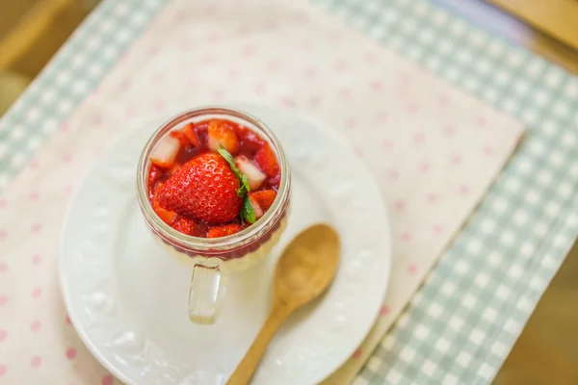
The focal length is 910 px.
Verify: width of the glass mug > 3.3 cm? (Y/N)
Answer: Y.
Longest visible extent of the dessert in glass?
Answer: My estimate is 9.7 cm.
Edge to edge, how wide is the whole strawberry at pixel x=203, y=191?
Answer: The whole strawberry at pixel x=203, y=191: about 3.2 cm.
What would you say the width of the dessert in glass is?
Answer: 6.7 cm
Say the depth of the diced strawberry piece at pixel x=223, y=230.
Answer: Close to 40.4 cm.
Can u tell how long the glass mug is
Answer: Roughly 9.6 cm at its longest.
